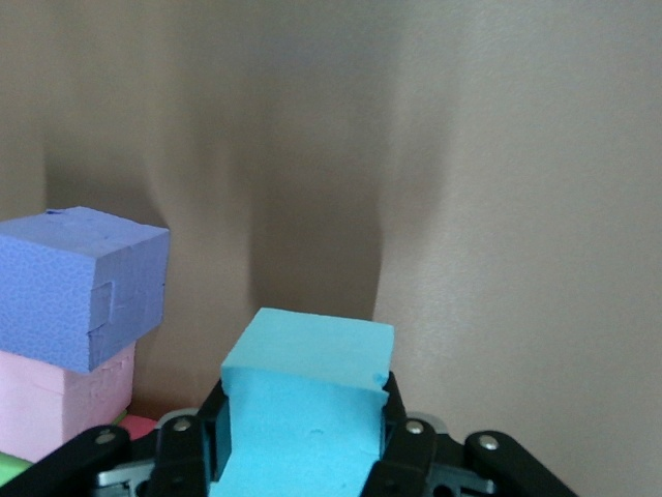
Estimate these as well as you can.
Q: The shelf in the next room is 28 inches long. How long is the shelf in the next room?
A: 28 inches.
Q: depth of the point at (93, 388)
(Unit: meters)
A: 0.216 metres, roughly.
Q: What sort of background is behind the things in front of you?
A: There is a plain beige-grey wall with soft shadows on it.
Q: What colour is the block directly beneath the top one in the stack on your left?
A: Light pink.
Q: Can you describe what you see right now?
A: I see my black gripper around a bright light blue block, with a periwinkle block stacked on a pink one to the left and a plain wall behind.
